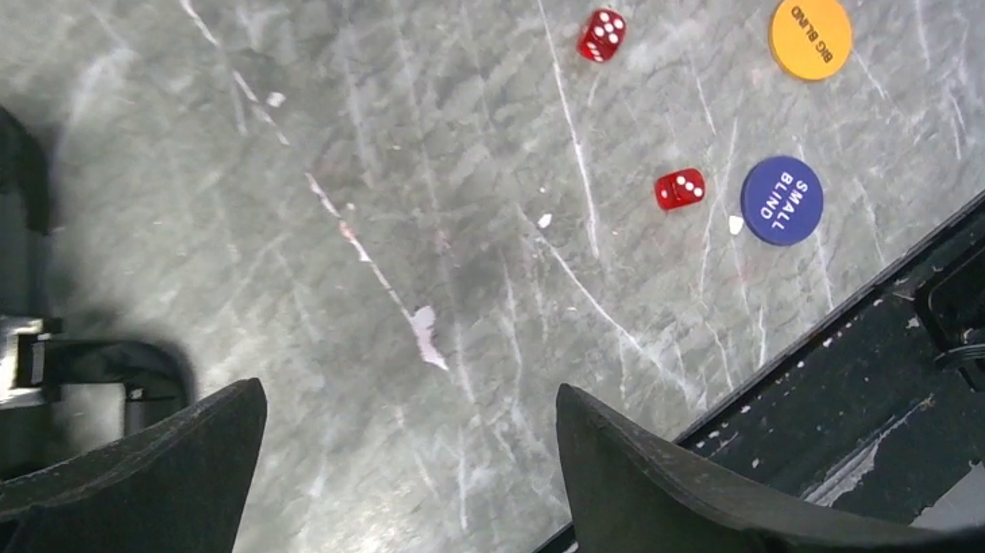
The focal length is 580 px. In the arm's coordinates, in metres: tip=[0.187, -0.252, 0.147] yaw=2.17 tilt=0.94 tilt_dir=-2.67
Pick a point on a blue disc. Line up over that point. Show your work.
Blue disc: pixel (780, 196)
Spot straight below the gripper: (370, 373)
Error right in the image ≈ 0.216 m
Error up in the image ≈ 0.096 m
Image right, in the arm's axes = (cos(yaw), sin(yaw)) = (cos(2.17), sin(2.17)) = (-0.564, 0.826)
Image up, in the arm's axes = (-sin(yaw), cos(yaw)) = (-0.826, -0.564)
Move = error right × image right + error up × image up = 0.216 × (-0.564, 0.826) + 0.096 × (-0.826, -0.564) = (-0.201, 0.124) m
New position = tip + move = (0.187, -0.252) + (-0.201, 0.124) = (-0.014, -0.128) m
Length of the move = √((-0.201)² + 0.124²) = 0.236 m
Already lined up (within 0.02 m)? 0.236 ≥ 0.02, so no
